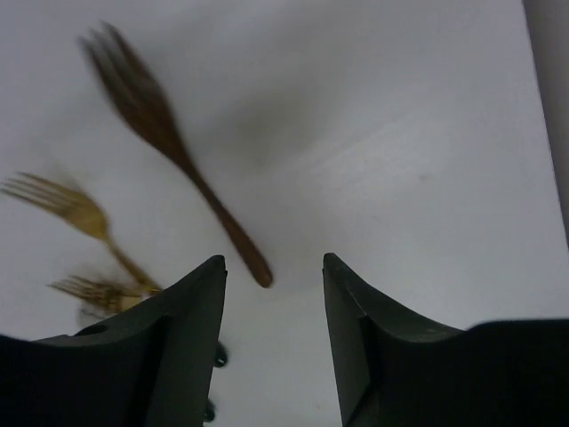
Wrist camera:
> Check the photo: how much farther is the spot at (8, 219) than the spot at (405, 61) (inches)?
1.7in
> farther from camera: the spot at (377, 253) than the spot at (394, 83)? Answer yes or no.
yes
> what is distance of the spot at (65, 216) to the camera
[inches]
8.0in
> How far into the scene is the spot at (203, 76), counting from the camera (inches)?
6.6in
